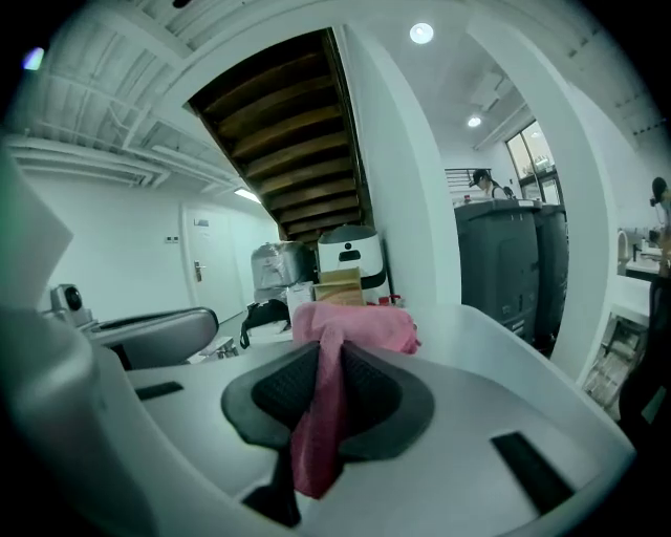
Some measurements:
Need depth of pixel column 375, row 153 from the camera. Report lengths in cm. Its depth is about 106.1 cm.
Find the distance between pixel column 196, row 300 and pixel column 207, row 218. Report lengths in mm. That's roughly 1405 mm.
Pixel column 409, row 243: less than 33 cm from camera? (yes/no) no
